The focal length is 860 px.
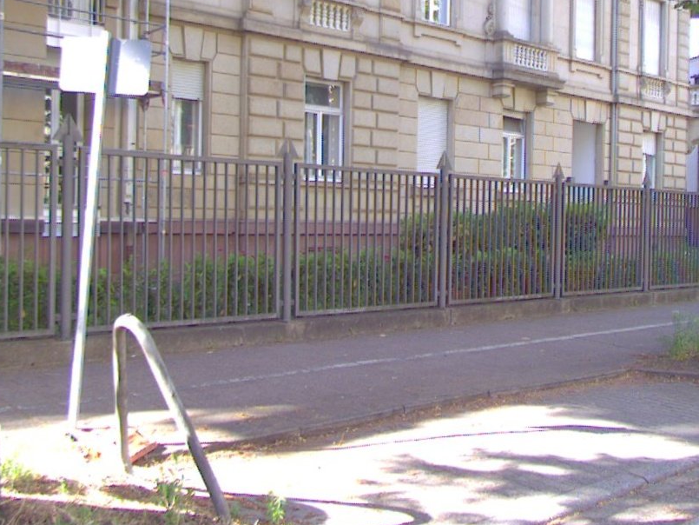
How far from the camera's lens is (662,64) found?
25655 millimetres

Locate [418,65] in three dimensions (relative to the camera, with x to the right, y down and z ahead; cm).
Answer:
(157, -424, 1906)

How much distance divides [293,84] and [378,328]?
748 centimetres

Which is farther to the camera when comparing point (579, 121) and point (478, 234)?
point (579, 121)

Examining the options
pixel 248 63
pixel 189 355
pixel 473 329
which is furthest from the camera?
pixel 248 63

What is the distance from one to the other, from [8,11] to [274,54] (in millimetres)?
4862

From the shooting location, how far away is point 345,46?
57.1ft

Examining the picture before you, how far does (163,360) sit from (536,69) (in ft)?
50.4

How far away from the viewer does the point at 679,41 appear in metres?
26.0

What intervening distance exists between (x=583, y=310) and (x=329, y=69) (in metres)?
7.31

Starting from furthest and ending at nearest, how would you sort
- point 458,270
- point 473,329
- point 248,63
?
point 248,63 > point 458,270 > point 473,329

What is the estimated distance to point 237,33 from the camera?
52.7ft

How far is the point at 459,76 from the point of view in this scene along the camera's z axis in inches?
784

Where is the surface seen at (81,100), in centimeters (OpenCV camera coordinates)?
(-464, -270, 1502)

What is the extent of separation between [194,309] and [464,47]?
508 inches

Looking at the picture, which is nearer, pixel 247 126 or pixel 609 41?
pixel 247 126

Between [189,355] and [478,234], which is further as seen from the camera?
[478,234]

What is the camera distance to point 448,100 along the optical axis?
2000cm

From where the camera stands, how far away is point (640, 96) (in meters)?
24.4

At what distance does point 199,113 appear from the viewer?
52.5 ft

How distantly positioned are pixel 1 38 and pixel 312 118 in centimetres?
698

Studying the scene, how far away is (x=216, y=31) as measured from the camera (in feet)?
51.8

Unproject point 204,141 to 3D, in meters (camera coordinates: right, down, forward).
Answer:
(-2.67, -2.16, 15.91)
